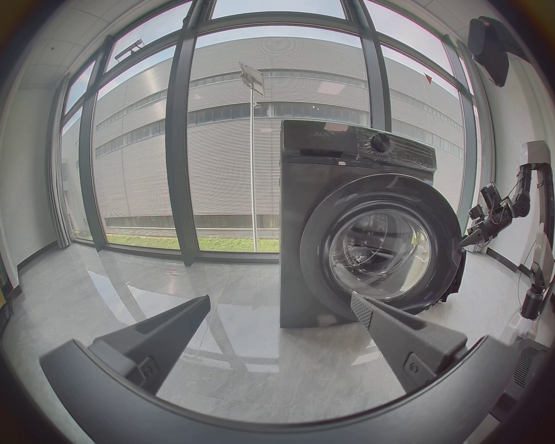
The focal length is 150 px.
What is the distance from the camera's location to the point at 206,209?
111.7 cm

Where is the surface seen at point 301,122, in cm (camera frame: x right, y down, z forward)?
(6.7, -26.7, 35.7)

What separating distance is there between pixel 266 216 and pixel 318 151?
0.801 metres

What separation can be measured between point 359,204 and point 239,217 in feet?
2.980

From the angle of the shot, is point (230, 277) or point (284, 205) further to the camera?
point (230, 277)

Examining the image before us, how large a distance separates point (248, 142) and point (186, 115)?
1.800ft

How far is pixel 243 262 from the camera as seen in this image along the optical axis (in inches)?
46.28

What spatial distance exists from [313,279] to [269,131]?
953 mm

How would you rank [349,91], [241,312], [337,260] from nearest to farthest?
1. [337,260]
2. [241,312]
3. [349,91]

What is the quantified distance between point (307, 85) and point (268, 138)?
19.34 inches

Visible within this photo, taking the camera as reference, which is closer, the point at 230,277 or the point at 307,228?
the point at 307,228

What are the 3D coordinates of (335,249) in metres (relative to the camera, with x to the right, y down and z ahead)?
(0.188, 0.089, 0.460)

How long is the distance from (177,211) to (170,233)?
0.378 m

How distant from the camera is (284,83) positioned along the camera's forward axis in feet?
2.684

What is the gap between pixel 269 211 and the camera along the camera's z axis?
1122 mm

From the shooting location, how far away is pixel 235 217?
3.741ft

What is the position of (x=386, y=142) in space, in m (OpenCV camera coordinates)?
(0.328, -0.237, 0.355)

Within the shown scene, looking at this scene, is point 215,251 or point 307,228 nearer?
point 307,228

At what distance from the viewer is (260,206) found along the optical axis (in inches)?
43.78

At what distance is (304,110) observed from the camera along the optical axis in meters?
0.886

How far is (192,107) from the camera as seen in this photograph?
2.833 feet

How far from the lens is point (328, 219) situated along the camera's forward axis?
408mm

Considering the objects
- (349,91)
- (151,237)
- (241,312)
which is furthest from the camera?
(151,237)
